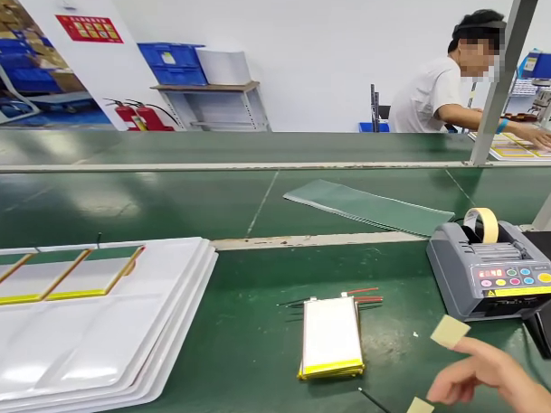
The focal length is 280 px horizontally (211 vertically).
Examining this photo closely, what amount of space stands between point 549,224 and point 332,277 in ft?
1.536

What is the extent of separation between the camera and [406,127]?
1.369 meters

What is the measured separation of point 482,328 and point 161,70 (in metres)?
3.594

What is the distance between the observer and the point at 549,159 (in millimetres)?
766

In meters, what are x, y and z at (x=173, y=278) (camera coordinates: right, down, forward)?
(-0.137, 0.142, 0.498)

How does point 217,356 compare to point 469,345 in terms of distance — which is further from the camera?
point 217,356

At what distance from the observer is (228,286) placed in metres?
0.515

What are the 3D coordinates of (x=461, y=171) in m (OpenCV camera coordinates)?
(0.594, -0.175, 0.837)

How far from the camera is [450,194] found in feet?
3.208

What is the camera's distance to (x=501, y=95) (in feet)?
2.141

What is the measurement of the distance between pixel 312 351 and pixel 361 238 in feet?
1.016

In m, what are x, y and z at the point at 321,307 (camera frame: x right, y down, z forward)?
(0.052, 0.172, 0.362)

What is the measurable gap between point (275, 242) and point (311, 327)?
282 mm

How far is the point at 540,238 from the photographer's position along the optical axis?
41.5cm

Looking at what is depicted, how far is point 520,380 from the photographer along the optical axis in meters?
0.118

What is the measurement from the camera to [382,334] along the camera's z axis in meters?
0.344

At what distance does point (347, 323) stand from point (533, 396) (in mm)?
232

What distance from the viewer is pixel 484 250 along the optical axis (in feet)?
0.953

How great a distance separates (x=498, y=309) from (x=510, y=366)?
17.9cm
